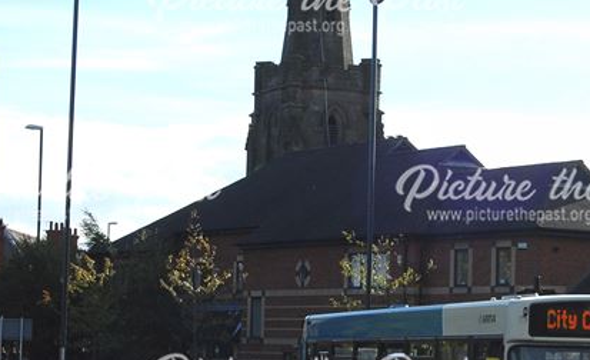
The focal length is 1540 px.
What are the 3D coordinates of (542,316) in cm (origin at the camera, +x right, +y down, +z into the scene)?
(284, 157, 1758)

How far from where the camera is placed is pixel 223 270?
7200cm

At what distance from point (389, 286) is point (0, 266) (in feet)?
74.9

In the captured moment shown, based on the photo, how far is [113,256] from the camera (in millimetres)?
66934

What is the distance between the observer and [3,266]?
66731 mm

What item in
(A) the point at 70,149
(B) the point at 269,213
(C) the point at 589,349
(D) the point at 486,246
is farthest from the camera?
(B) the point at 269,213

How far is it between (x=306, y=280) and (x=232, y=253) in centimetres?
833

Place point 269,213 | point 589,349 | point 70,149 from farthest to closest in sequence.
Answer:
point 269,213
point 70,149
point 589,349

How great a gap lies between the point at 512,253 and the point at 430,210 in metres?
5.74

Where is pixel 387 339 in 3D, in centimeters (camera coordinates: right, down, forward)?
(131, 225, 2161)

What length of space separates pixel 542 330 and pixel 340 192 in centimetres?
5076

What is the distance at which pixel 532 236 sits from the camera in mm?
56548

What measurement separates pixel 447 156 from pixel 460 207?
5.71m

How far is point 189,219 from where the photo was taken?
7673 centimetres

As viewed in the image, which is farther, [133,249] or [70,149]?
[133,249]

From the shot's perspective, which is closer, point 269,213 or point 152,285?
point 152,285

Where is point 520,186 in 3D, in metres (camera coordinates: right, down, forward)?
(8.80, 0.25, 59.75)

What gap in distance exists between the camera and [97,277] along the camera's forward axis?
60.5 metres

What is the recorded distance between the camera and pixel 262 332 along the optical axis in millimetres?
67082

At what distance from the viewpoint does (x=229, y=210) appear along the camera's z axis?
246ft

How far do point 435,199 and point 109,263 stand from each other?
13.6m

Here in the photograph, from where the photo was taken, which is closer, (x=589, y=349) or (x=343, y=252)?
(x=589, y=349)

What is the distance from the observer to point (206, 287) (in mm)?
57815
